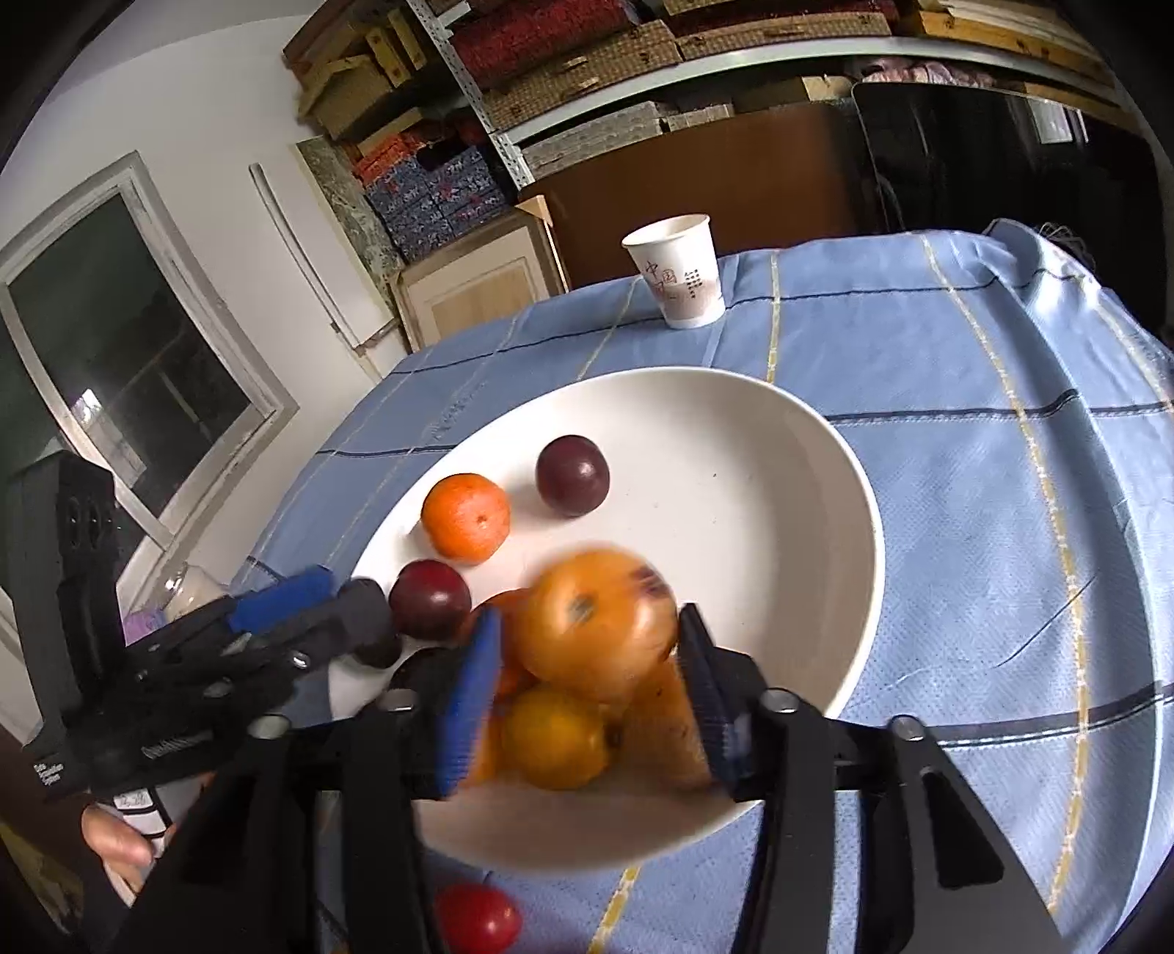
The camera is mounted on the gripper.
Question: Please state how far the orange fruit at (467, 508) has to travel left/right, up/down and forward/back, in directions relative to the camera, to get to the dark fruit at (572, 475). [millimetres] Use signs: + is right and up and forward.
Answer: [+51, +16, +2]

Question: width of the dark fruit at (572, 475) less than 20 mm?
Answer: Nope.

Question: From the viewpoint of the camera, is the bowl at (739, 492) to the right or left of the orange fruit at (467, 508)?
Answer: right

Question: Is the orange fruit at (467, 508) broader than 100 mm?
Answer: Nope.

